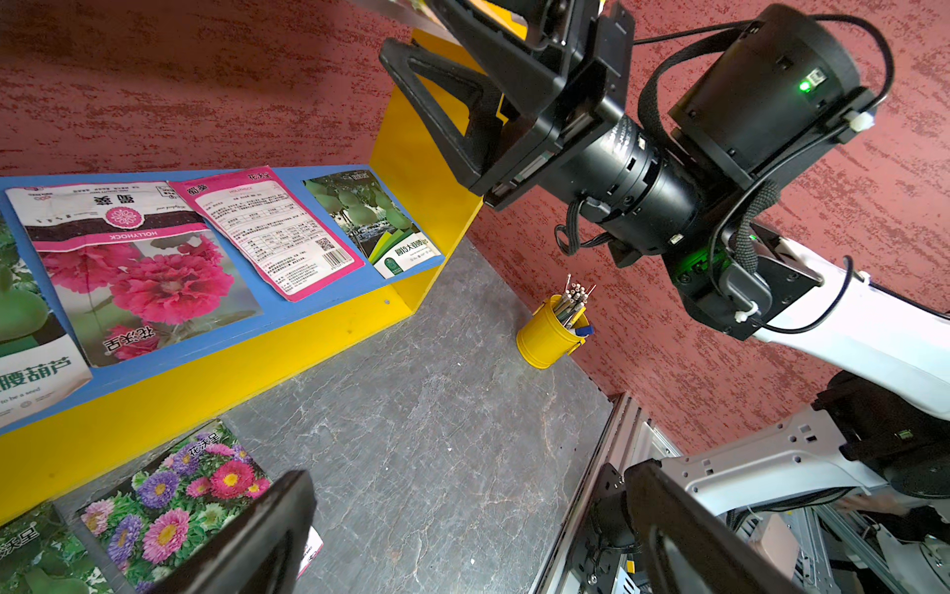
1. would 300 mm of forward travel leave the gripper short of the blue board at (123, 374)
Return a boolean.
False
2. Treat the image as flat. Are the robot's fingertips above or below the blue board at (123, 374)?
Below.
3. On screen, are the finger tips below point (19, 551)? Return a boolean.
False.
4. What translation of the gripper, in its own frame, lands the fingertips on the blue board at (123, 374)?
Left 243 mm, down 64 mm, forward 123 mm.
